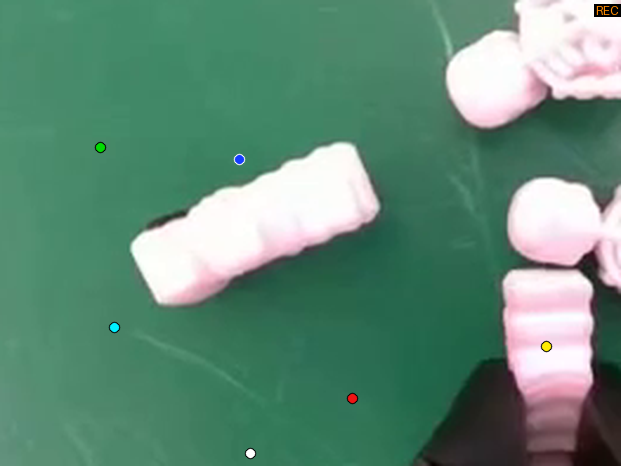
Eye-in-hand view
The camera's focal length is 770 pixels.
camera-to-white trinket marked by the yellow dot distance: 9.5 cm
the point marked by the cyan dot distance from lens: 12.3 cm
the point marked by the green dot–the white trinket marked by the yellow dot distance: 7.1 cm
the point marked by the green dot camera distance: 12.2 cm
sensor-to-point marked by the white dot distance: 11.8 cm
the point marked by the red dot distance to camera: 11.3 cm
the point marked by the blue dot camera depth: 11.6 cm
